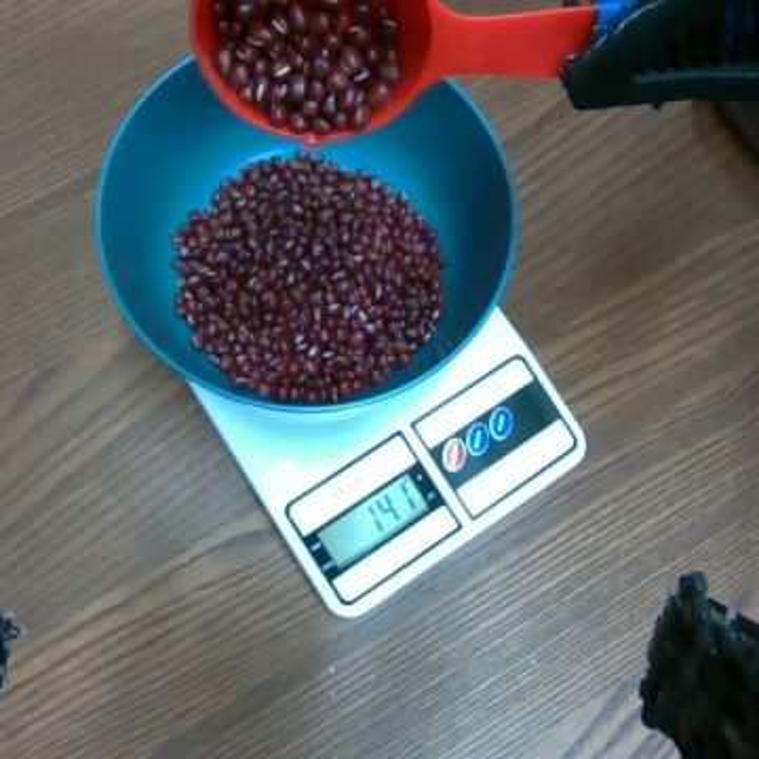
Between the red scoop @ (452, 43) and the bright blue bowl @ (184, 146), the end-of-arm tool is nearest to the red scoop.
Measured from the fingertips, the white scale @ (386, 477) is 24 centimetres away.
